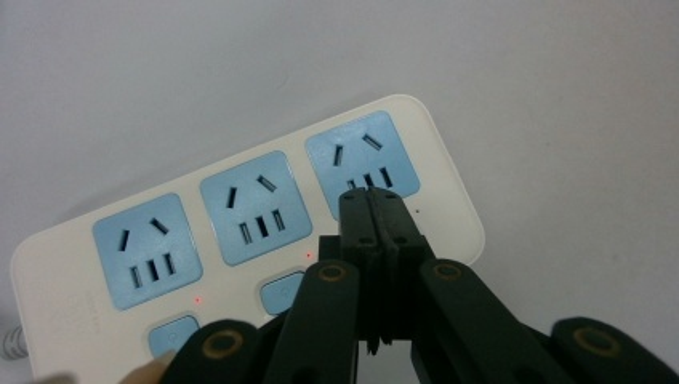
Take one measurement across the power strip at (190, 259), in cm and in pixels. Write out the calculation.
Physical size ≈ 16.6 cm
Endpoints: (21, 316), (455, 171)
Size in the image = √((455 - 21)² + (316 - 171)²) = 458 px
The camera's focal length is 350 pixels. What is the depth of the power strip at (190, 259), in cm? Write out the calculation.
Distance = focal length × physical size / size in the image = 350 × 16.6 / 458 = 12.7 cm
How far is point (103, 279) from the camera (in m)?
0.125
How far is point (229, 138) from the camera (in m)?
0.164
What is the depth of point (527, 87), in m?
0.166
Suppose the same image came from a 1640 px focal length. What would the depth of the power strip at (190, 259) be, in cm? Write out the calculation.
Distance = focal length × physical size / size in the image = 1640 × 16.6 / 458 = 59.4 cm
